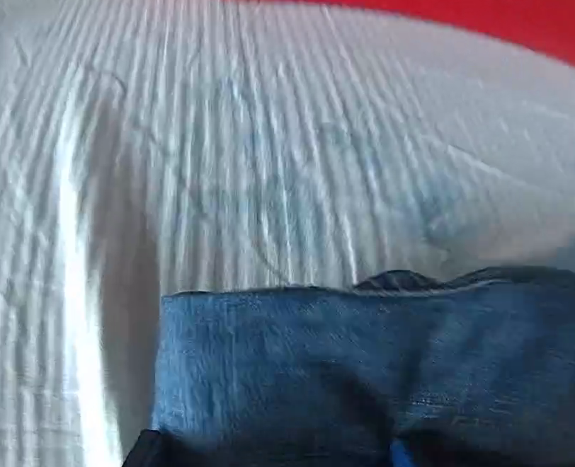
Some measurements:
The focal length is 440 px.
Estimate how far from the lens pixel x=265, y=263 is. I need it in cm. 17.1 cm.
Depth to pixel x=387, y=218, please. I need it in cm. 19.2 cm.
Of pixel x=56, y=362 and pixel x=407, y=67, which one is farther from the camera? Pixel x=407, y=67.
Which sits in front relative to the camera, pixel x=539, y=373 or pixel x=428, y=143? Pixel x=539, y=373.
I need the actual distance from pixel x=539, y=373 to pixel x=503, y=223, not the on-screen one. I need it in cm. 10.8 cm.
